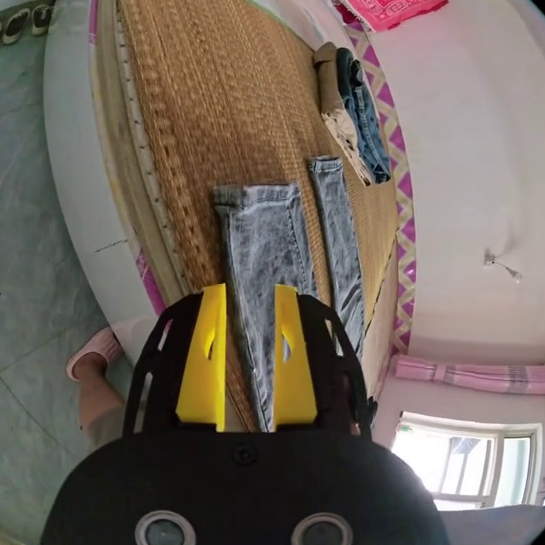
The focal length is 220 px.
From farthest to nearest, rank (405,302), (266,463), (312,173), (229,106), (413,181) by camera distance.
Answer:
(405,302), (413,181), (312,173), (229,106), (266,463)

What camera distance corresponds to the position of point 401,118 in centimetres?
158.2

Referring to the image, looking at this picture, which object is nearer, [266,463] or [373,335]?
[266,463]

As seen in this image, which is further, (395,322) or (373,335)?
(395,322)

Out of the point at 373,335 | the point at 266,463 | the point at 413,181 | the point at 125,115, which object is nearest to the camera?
the point at 266,463

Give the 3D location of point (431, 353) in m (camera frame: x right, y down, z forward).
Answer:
(2.094, 1.008, 2.383)

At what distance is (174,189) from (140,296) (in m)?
0.122

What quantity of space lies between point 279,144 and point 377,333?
124.3 centimetres

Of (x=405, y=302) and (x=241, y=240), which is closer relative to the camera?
(x=241, y=240)

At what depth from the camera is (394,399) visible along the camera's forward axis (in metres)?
2.091

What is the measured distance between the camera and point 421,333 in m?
2.387

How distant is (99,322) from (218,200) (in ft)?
3.124

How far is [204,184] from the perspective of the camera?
20.3 cm

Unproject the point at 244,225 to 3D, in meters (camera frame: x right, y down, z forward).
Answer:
(-0.028, -0.049, 0.226)

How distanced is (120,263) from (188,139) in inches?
6.12

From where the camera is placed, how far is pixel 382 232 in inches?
45.90

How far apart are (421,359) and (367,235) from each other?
237.9cm

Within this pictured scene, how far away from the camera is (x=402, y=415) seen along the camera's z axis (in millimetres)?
1905

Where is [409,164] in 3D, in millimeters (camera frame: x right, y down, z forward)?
(1304, -1013, 1756)

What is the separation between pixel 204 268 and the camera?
20.3 cm

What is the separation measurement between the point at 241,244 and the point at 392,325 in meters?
2.522

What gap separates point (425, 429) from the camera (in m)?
1.726

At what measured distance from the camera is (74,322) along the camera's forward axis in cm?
68.5
